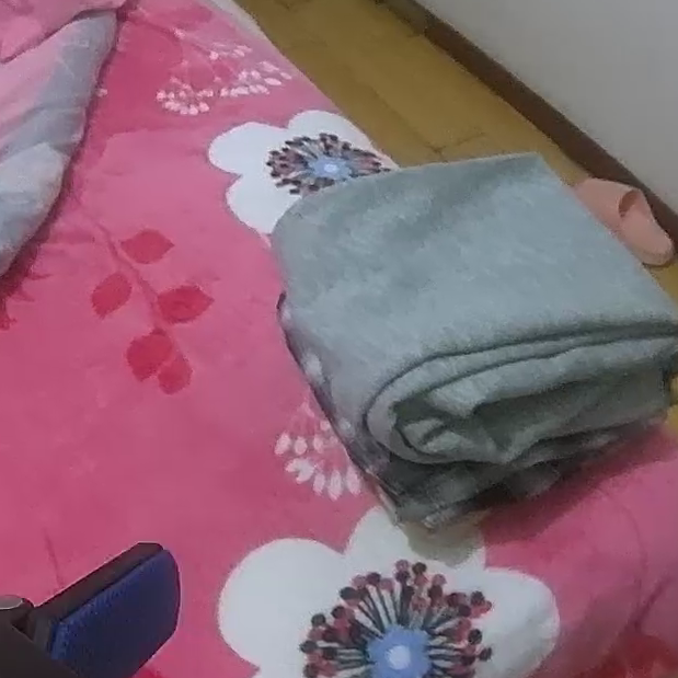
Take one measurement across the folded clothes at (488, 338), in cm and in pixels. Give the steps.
Physical span: about 26.0 cm
Edges: (387, 172), (570, 474)
Apparent span = sqrt((570 - 387)^2 + (474 - 172)^2) = 353 px
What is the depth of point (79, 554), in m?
0.589
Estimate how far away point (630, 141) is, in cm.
154.9
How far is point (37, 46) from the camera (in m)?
0.930
